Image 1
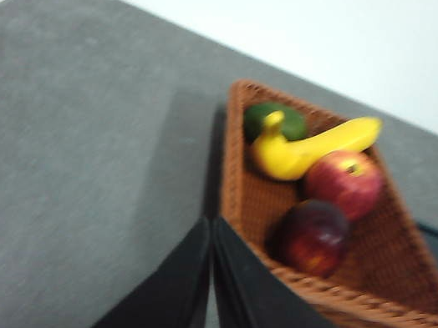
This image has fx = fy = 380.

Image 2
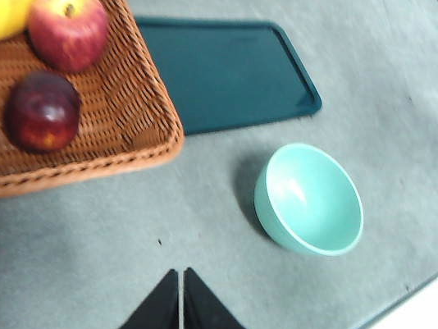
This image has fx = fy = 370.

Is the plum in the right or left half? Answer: Left.
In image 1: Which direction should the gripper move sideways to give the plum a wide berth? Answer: Left.
